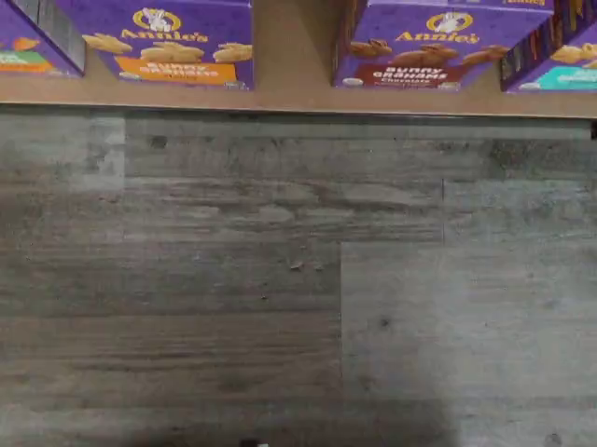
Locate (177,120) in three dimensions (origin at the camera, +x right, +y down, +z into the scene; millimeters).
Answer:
(-149, -131, 650)

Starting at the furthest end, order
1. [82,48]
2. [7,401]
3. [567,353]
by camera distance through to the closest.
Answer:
1. [567,353]
2. [7,401]
3. [82,48]

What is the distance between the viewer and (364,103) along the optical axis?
60.1 cm

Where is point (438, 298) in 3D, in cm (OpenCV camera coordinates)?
(15.7, 7.7, 66.7)

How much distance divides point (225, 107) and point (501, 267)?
0.372m

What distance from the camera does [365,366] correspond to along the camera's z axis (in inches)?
25.82

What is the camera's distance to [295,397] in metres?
0.647

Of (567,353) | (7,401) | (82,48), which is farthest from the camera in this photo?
(567,353)

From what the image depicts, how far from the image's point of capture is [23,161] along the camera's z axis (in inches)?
24.95

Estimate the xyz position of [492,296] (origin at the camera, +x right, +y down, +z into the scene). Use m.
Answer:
(0.221, 0.075, 0.672)

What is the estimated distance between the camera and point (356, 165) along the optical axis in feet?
2.187

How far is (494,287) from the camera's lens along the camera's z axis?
0.673 m

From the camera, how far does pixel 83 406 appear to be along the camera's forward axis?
2.058 ft

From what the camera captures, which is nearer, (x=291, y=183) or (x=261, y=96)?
(x=261, y=96)

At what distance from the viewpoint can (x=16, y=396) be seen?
0.622 metres

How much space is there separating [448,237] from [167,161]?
1.120ft

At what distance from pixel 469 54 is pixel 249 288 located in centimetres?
34.0

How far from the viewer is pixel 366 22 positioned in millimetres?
431

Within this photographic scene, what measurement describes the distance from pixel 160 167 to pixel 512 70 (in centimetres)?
39.5

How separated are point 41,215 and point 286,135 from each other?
0.291m

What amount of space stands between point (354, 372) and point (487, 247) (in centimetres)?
21.7

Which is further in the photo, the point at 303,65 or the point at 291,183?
the point at 291,183
